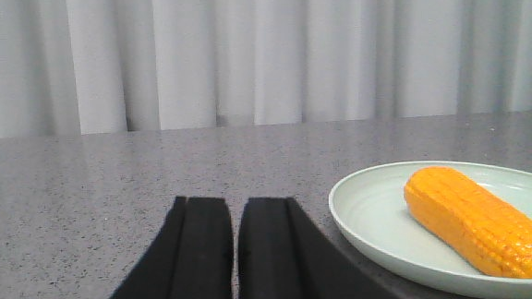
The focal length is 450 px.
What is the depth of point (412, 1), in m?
0.68
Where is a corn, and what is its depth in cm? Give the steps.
Location: (481, 226)
Edges: (456, 250), (492, 194)
Apparent size = √((492 - 456)² + (250 - 194)²) = 67 px
Actual size ≈ 4.7 cm
Depth = focal length × actual size / apparent size = 450 × 4.7 / 67 = 31.6 cm
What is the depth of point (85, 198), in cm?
45.8
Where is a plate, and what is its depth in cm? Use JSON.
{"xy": [367, 201], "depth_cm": 39.6}
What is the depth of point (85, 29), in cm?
67.0
